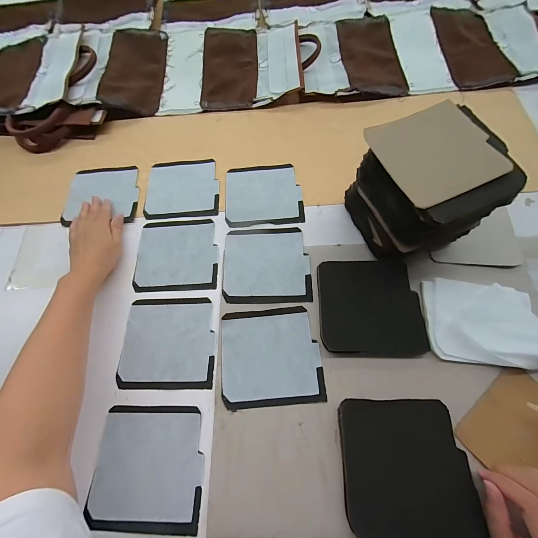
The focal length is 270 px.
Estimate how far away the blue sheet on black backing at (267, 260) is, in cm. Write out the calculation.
Edge pixels: (223, 265), (310, 265)
Real size ≈ 13.7 cm
Apparent size = 310 − 223 = 87 px
Distance from the camera = focal length × real size ÷ apparent size = 270 × 13.7 ÷ 87 = 42.5 cm
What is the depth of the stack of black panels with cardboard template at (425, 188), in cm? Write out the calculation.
Edge pixels: (351, 219), (499, 137)
Real size ≈ 23.6 cm
Apparent size = √((499 − 351)² + (219 − 137)²) = 169 px
Distance from the camera = focal length × real size ÷ apparent size = 270 × 23.6 ÷ 169 = 37.7 cm
